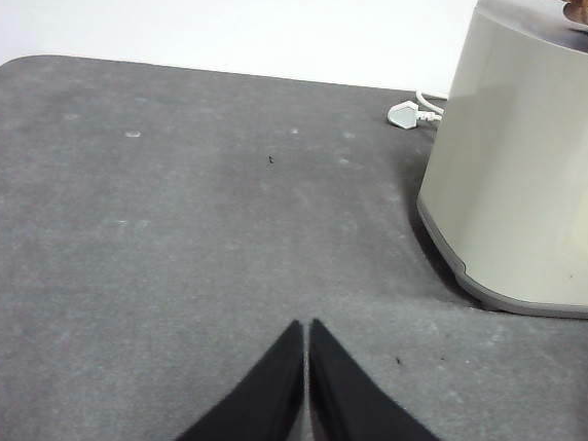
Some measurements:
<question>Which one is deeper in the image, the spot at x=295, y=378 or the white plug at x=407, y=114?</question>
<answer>The white plug at x=407, y=114</answer>
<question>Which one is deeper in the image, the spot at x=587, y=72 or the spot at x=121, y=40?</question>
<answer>The spot at x=121, y=40</answer>
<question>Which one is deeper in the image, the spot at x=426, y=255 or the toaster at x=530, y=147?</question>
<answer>The spot at x=426, y=255</answer>
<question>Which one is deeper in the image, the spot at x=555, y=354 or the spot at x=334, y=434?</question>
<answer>The spot at x=555, y=354</answer>
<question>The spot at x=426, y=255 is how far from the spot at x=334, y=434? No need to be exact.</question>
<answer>12 inches</answer>
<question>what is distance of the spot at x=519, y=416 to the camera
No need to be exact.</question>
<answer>10 inches</answer>
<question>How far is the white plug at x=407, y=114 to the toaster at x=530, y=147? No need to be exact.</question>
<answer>14 inches</answer>
